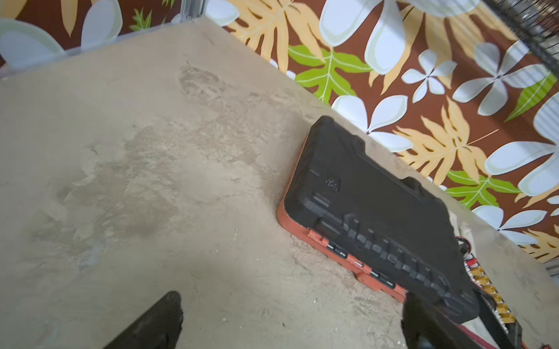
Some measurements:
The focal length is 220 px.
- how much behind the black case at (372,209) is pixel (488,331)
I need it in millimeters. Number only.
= 50
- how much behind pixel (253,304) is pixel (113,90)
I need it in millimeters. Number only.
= 63
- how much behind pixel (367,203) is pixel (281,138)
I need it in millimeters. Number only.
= 93
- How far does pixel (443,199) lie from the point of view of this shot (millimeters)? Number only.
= 529
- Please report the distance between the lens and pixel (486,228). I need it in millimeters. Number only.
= 552
